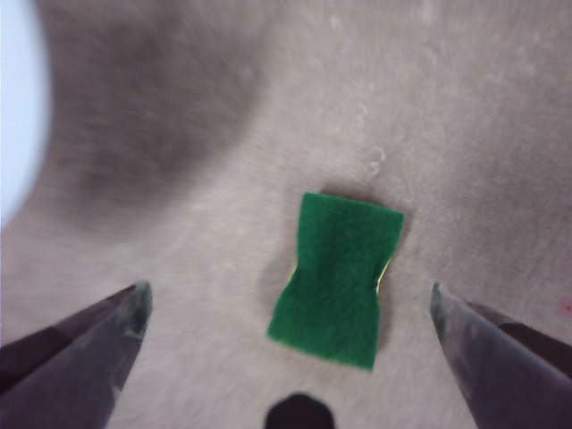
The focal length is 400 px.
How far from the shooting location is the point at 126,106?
1.075 feet

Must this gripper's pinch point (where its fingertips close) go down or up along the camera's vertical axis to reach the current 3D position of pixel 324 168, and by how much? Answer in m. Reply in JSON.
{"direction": "up", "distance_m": 0.060}

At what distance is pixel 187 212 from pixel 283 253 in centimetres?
8.0

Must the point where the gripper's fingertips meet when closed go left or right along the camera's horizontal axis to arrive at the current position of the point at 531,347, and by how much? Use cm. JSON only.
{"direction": "right", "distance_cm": 5.3}

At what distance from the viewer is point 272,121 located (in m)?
0.32

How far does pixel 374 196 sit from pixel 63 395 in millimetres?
243

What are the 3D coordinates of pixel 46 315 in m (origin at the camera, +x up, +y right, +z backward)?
(-0.074, -0.179, -0.293)

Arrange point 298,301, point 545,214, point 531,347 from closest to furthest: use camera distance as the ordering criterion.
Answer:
point 531,347
point 298,301
point 545,214

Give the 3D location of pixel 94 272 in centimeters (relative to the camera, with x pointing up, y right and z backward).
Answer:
(-4.3, -14.5, -29.6)

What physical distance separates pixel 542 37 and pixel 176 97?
0.958ft

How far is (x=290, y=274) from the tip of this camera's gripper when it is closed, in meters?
0.16

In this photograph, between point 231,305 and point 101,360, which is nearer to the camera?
point 101,360

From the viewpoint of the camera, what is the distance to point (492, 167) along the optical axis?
294 millimetres

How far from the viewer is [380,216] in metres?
0.26

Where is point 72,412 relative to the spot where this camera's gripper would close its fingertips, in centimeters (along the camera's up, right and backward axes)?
(-1.9, -4.9, 4.3)

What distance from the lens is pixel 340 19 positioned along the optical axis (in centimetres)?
33.6

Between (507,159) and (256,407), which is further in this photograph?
(507,159)

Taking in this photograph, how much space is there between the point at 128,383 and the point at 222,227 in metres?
0.13

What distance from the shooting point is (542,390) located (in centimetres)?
8.4

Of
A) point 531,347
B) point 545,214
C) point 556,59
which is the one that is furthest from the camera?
point 556,59

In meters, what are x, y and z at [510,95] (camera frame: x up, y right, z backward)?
(0.089, 0.164, -0.305)

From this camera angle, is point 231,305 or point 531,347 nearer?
point 531,347

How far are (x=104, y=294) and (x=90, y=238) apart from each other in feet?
0.15

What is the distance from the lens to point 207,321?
0.29m

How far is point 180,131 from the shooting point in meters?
0.32

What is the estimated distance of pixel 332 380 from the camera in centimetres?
27.0

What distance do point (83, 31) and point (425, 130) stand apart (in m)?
0.30
